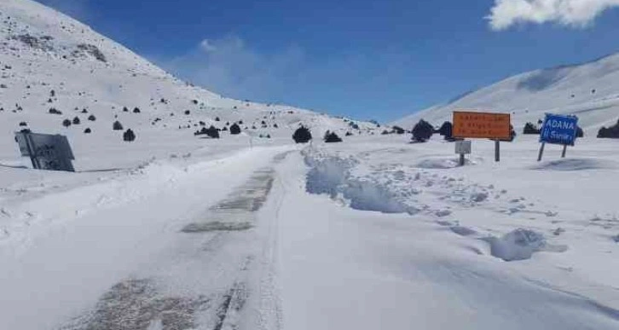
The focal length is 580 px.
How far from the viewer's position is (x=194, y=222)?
32.4 ft

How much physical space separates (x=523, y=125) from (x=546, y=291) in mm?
69427

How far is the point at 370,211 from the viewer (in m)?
10.8

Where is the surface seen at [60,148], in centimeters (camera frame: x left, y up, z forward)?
(981, 64, 2277)

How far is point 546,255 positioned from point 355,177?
8.85m

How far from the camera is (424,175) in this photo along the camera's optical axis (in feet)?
49.2

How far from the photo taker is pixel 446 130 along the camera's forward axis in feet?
155

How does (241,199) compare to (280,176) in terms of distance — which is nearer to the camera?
(241,199)

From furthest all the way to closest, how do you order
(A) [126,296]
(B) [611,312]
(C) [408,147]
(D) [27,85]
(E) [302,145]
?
(D) [27,85] → (E) [302,145] → (C) [408,147] → (A) [126,296] → (B) [611,312]

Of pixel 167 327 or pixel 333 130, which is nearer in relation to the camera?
pixel 167 327

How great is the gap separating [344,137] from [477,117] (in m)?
37.3

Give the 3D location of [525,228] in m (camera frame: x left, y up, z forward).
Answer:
(-2.63, -0.78, 7.03)

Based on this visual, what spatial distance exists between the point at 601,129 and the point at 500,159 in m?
25.2

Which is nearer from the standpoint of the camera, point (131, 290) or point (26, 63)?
point (131, 290)

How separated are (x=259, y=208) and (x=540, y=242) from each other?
6.31 metres

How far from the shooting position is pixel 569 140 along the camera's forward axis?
806 inches

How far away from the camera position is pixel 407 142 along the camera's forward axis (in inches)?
1625

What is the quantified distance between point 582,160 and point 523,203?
767 cm

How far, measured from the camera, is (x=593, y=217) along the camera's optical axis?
794cm

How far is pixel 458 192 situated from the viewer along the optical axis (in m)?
11.3

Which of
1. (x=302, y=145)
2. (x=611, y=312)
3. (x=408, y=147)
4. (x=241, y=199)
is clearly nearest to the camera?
(x=611, y=312)

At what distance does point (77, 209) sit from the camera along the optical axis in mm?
10992

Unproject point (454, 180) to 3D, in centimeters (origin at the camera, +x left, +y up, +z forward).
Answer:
(-339, -36, 1346)
